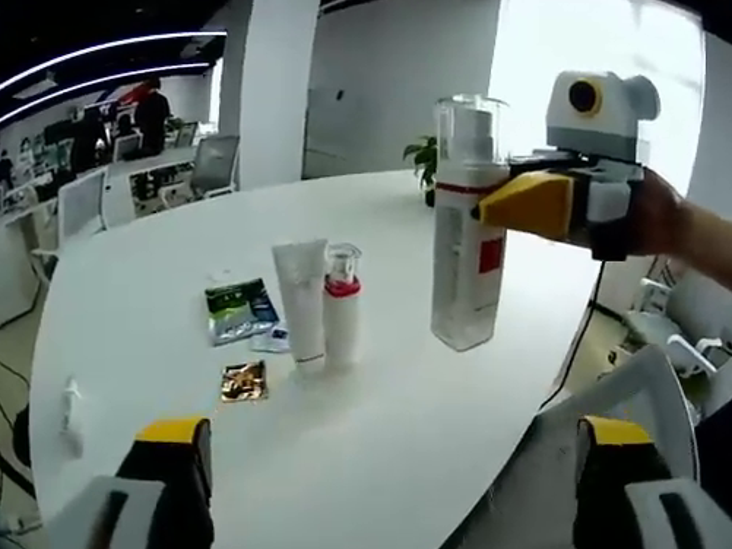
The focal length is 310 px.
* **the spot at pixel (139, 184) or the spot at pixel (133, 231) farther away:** The spot at pixel (139, 184)
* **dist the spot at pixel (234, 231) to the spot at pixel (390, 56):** 111 inches
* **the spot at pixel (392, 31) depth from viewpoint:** 96 inches
